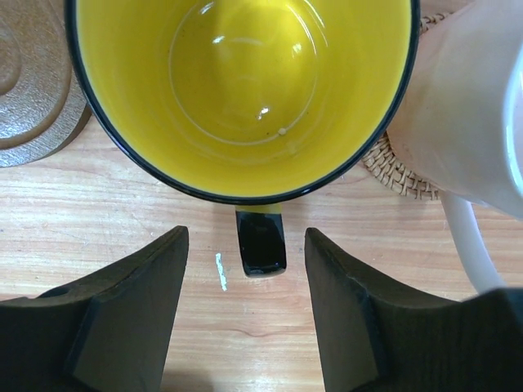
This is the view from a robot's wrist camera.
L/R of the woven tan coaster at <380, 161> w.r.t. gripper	right
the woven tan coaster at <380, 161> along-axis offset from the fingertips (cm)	4.8
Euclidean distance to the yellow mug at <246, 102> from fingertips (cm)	6.7
